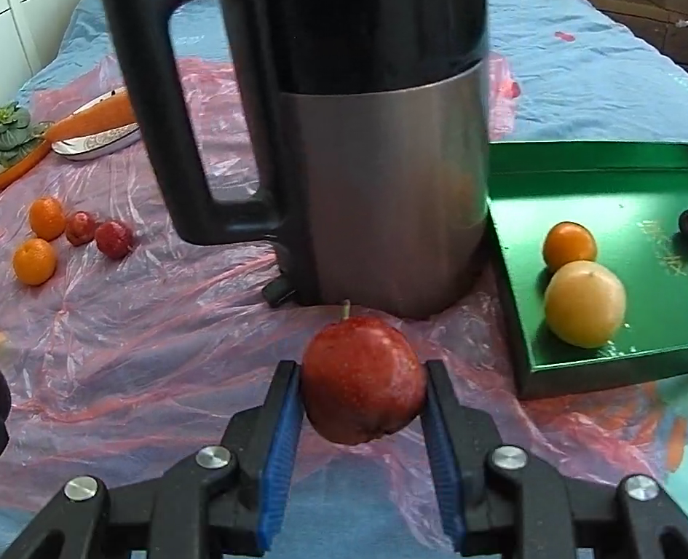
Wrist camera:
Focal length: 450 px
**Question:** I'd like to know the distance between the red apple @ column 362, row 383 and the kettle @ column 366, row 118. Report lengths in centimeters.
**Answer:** around 12.6 cm

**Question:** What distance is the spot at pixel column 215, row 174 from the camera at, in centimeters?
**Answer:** around 39.0 cm

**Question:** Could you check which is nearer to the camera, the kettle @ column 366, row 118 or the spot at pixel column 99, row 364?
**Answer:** the kettle @ column 366, row 118

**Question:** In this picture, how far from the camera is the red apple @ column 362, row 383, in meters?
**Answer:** around 0.103 m

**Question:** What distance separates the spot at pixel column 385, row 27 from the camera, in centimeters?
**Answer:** around 15.6 cm

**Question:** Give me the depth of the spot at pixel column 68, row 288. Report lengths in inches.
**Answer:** around 13.2 in

